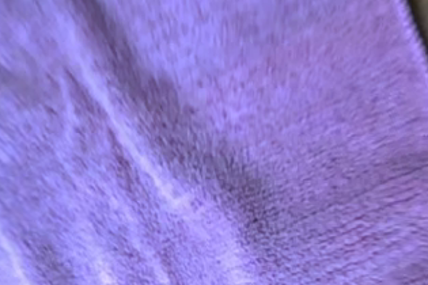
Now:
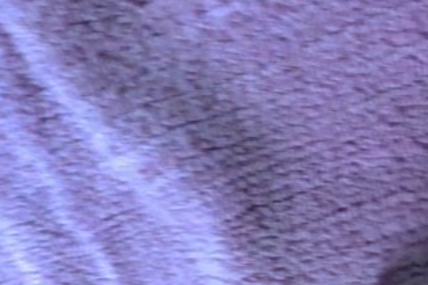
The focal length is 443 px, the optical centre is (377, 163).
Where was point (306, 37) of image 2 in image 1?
[281, 124]
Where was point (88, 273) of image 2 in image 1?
[149, 281]
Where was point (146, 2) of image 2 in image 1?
[195, 111]
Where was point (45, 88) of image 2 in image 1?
[131, 163]
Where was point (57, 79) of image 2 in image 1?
[145, 155]
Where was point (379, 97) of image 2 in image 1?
[321, 153]
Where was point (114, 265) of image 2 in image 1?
[168, 272]
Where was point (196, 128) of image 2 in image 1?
[222, 177]
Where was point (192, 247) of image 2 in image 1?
[218, 252]
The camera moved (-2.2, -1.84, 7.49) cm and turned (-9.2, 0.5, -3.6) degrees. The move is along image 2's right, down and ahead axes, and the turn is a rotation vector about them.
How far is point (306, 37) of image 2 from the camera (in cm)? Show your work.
Same point in image 1: (281, 124)
Lens distortion: small
With the camera's turn undone = (281, 124) rotated by (9.2, -0.5, 3.6) degrees = (279, 44)
Disparity in x = 279 − 306 = -27 px
Pixels from centre = 279 − 377 = -98 px
Depth = (focal length × move right − pixels from centre × move ahead) ÷ disparity = (443 × (-2.2) − (-98) × 7.49) ÷ (-27) = (-974.6 − (-734.02)) ÷ (-27) = -240.58 ÷ (-27) = 8.9 cm
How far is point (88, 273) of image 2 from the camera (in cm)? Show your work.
Same point in image 1: (149, 281)
Lens distortion: small
With the camera's turn undone = (149, 281) rotated by (9.2, -0.5, 3.6) degrees = (146, 194)
Disparity in y = 194 − 273 = -79 px
Pixels from centre = 194 − 163 = 31 px
Depth = (focal length × move down − pixels from centre × move ahead) ÷ disparity = (443 × (-1.84) − 31 × 7.49) ÷ (-79) = (-815.12 − 232.19) ÷ (-79) = -1047.31 ÷ (-79) = 13.3 cm
